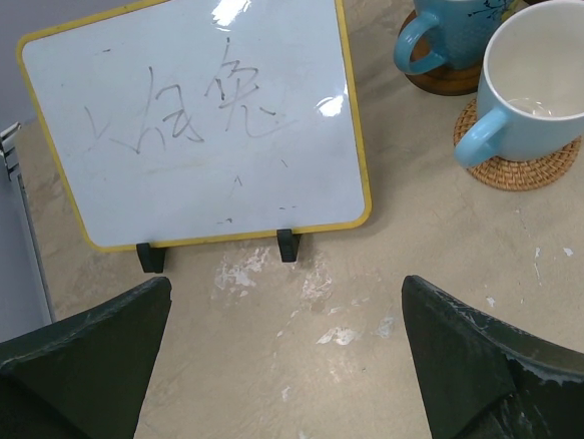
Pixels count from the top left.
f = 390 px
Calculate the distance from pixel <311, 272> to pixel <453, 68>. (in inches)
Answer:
9.0
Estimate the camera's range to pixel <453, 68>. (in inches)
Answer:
13.8
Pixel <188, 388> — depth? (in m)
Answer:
0.377
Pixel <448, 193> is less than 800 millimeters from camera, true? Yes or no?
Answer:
Yes.
